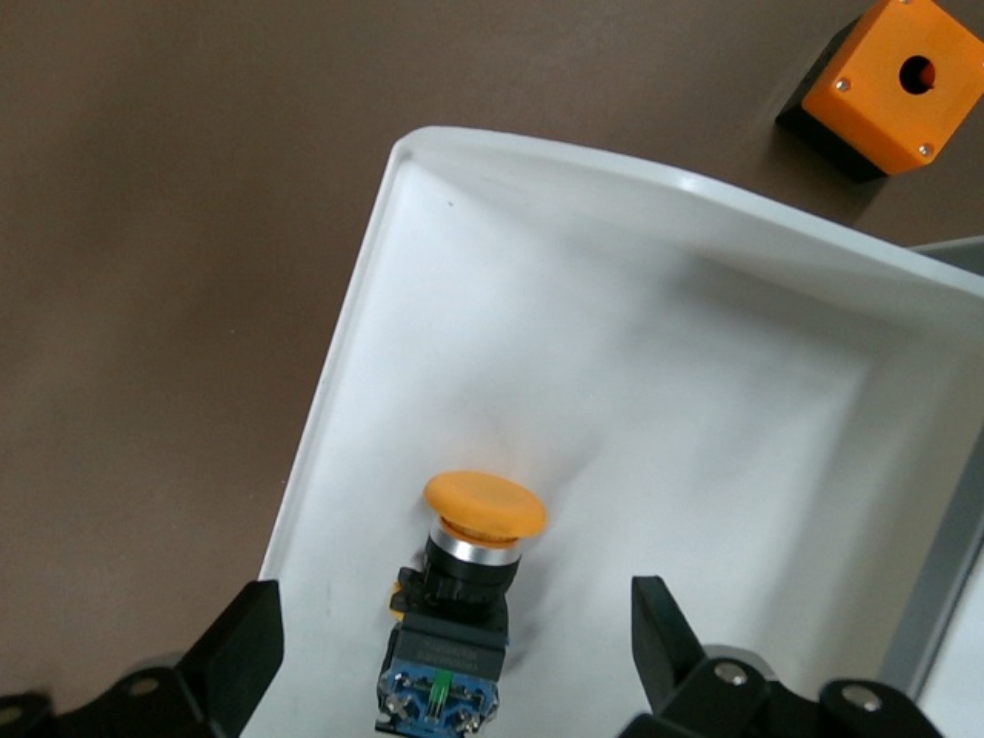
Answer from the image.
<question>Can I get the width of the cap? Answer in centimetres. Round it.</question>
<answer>Roughly 4 cm.</answer>
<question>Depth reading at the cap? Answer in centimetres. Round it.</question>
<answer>The depth is 17 cm.</answer>
